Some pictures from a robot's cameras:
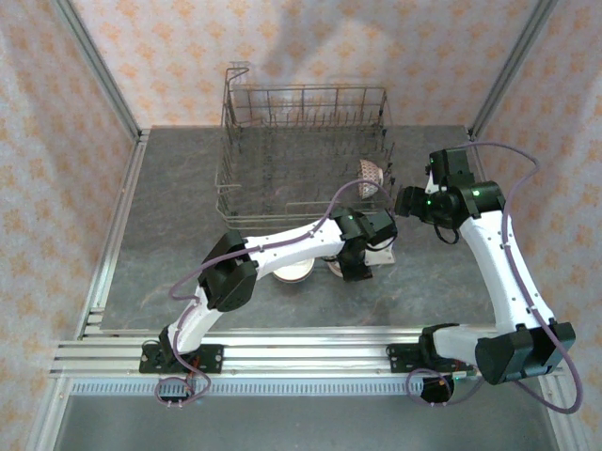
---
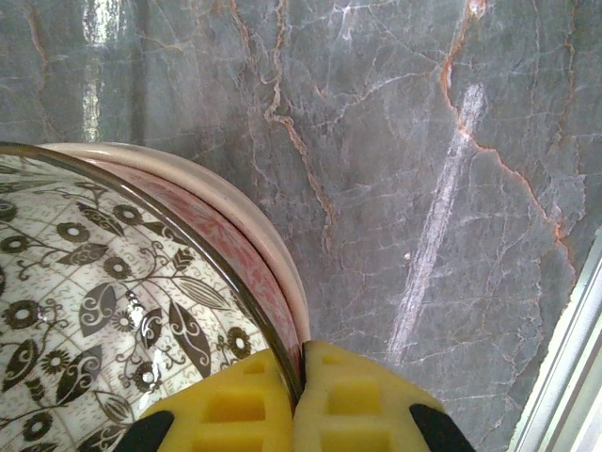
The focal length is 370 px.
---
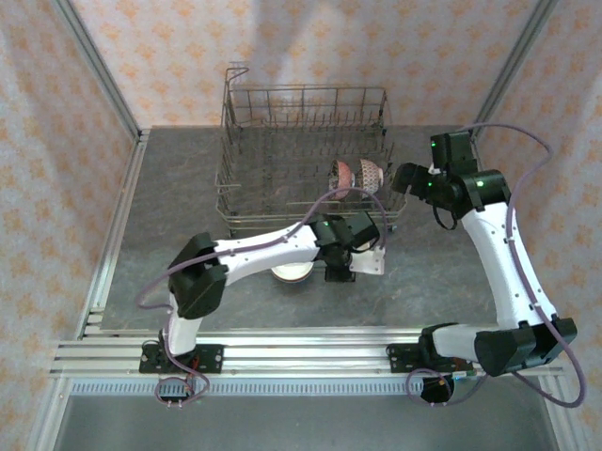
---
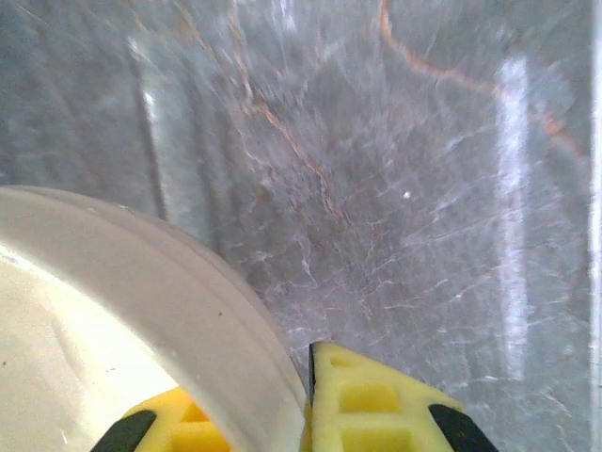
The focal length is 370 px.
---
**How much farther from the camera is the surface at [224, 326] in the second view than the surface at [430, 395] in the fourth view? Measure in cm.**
5.4 centimetres

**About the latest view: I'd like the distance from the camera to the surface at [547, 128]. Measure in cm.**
15.2 centimetres

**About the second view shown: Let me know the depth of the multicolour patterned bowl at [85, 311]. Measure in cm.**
12.4 centimetres

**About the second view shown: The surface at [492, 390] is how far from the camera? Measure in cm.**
17.6 centimetres

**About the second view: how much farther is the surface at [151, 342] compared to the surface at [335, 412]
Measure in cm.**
5.8 centimetres

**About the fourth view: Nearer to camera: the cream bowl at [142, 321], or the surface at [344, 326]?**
the cream bowl at [142, 321]

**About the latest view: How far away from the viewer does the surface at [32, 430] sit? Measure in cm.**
10.5 centimetres

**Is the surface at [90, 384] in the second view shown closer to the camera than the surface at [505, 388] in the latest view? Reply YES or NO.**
YES

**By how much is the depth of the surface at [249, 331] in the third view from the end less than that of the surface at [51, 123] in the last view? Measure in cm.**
6.9 centimetres

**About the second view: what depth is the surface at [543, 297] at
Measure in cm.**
16.2 centimetres

